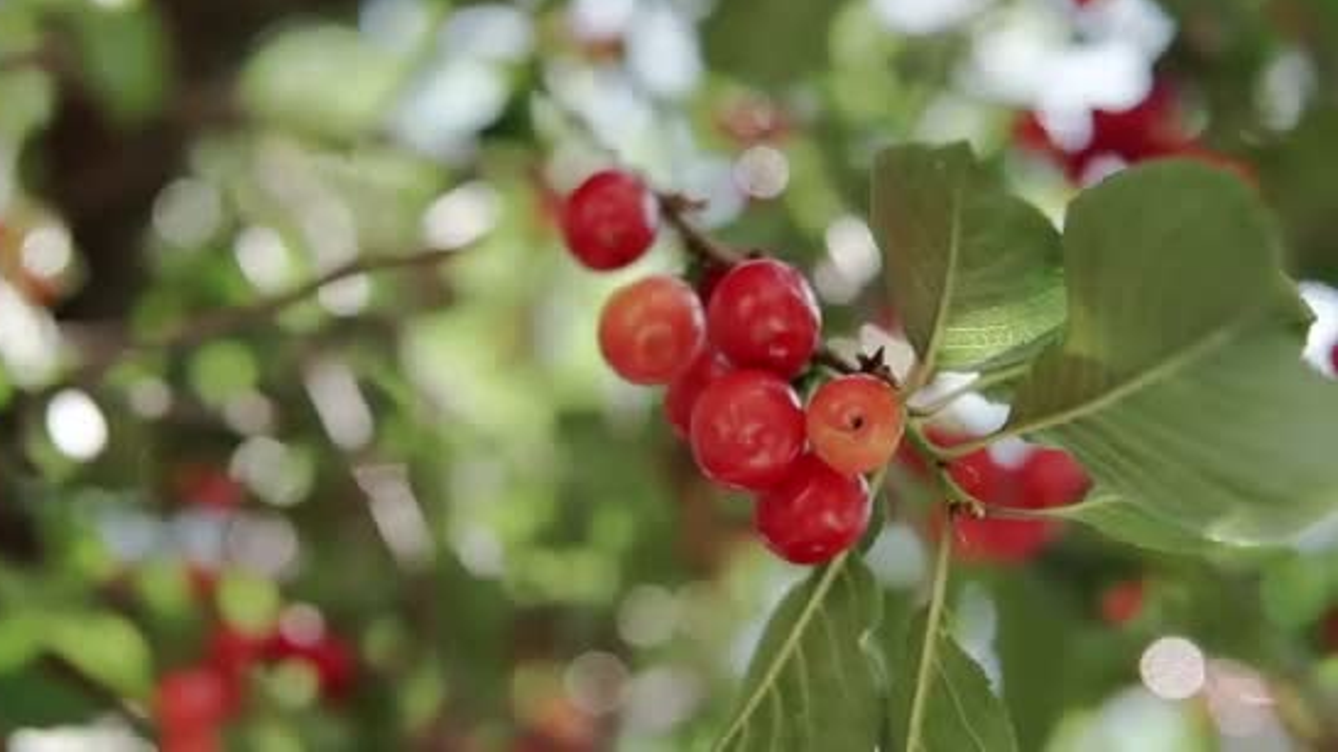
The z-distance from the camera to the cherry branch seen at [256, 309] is 16.4 inches.
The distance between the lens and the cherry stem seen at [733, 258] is 13.6 inches.
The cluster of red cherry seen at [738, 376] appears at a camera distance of 12.5 inches.
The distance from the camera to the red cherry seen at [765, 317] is 12.4 inches.
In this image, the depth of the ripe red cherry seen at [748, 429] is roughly 12.1 inches.
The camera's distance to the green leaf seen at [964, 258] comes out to 12.1 inches.
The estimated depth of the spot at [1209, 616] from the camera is 18.2 inches.
